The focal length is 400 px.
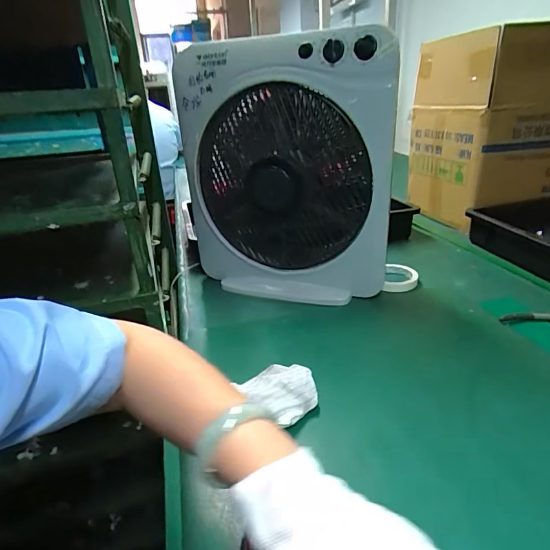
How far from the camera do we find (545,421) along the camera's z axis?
45.0cm

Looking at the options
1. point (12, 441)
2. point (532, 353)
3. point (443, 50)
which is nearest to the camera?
point (12, 441)

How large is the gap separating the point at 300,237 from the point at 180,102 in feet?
1.007

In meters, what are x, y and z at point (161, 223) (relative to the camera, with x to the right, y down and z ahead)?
(-0.270, -0.123, 0.966)

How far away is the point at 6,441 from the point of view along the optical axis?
277 millimetres

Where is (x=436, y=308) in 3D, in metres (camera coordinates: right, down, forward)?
(0.280, 0.059, 0.695)

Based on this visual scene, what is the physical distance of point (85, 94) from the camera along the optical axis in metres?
0.418

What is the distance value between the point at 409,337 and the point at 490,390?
0.137 m

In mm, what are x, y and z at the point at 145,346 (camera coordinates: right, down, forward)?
(-113, 62, 348)

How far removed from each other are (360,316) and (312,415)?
0.800 feet

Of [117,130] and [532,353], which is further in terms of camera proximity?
[532,353]

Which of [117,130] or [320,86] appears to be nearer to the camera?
[117,130]

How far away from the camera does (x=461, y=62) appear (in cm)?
90.3

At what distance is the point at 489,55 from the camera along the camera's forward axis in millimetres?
865

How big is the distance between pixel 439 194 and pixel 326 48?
665 millimetres

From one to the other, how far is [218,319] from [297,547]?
1.616 feet

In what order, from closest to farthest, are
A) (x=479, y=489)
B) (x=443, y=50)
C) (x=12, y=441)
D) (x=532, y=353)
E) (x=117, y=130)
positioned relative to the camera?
(x=12, y=441), (x=479, y=489), (x=117, y=130), (x=532, y=353), (x=443, y=50)

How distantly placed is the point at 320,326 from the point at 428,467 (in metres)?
0.277

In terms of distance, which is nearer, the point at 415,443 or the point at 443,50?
the point at 415,443

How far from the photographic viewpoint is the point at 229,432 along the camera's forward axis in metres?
0.279

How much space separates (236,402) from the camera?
303 mm

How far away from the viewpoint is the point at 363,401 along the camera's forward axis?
1.665 feet

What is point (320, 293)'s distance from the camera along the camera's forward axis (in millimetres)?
735
